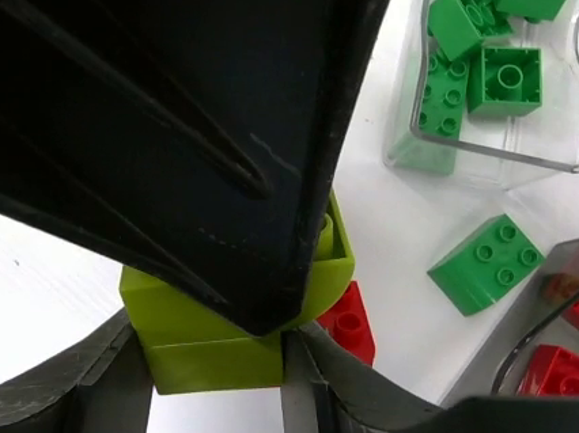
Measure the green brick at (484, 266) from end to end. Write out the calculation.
True size ≈ 5.0 cm
Opposite edges: (450, 297), (523, 233)
Size in pixels = √((523 − 450)² + (297 − 233)²) = 97 px
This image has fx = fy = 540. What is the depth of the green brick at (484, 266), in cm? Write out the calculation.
Depth = focal length × true size ÷ size in pixels = 540 × 5.0 ÷ 97 = 27.8 cm
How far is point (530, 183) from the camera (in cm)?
27.1
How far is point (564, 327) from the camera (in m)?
0.286
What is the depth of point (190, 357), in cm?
12.7
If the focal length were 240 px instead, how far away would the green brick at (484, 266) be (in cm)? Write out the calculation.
Depth = focal length × true size ÷ size in pixels = 240 × 5.0 ÷ 97 = 12.4 cm
